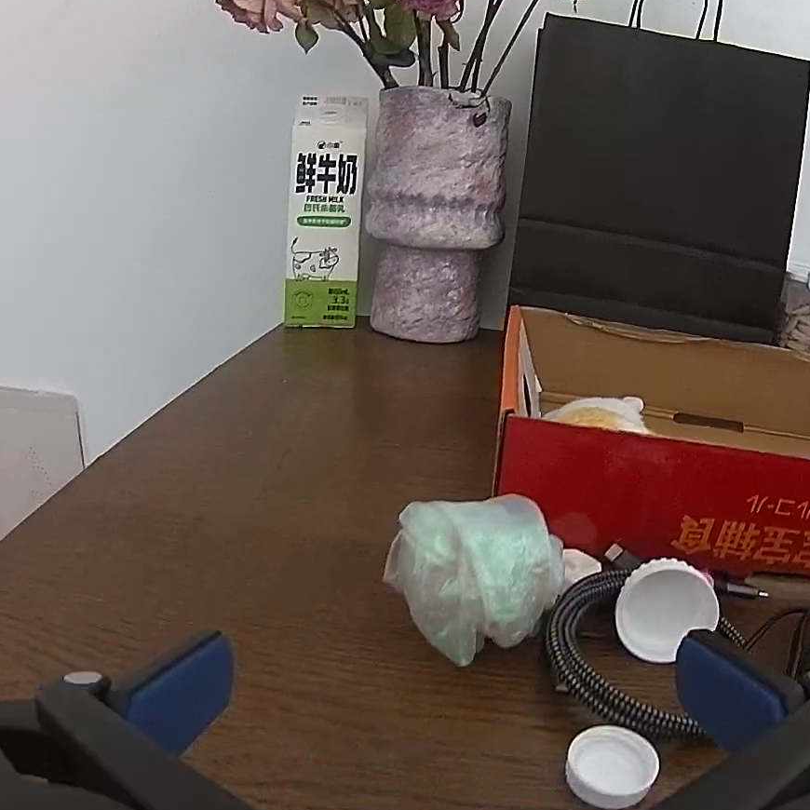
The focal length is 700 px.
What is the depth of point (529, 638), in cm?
27.7
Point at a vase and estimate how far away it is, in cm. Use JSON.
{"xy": [438, 187], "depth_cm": 58.7}
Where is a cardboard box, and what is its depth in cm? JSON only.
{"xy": [774, 460], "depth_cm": 29.6}
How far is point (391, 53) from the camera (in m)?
0.545
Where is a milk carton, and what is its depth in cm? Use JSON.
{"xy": [329, 141], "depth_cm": 60.8}
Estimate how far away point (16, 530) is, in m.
0.304
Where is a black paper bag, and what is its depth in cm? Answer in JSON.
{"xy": [665, 145], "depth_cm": 56.2}
